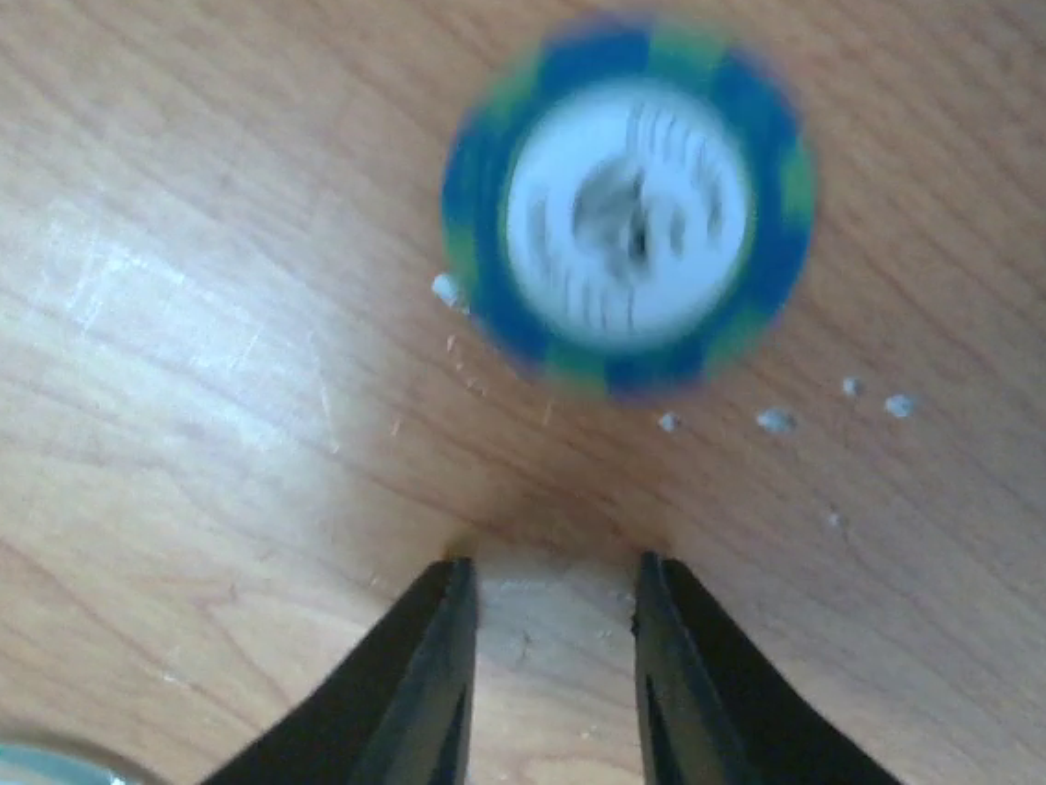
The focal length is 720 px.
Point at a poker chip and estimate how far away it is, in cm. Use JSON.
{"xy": [628, 185], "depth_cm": 7.9}
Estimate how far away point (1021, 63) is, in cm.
7.4
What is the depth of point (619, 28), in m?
0.074
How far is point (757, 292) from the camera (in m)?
0.083
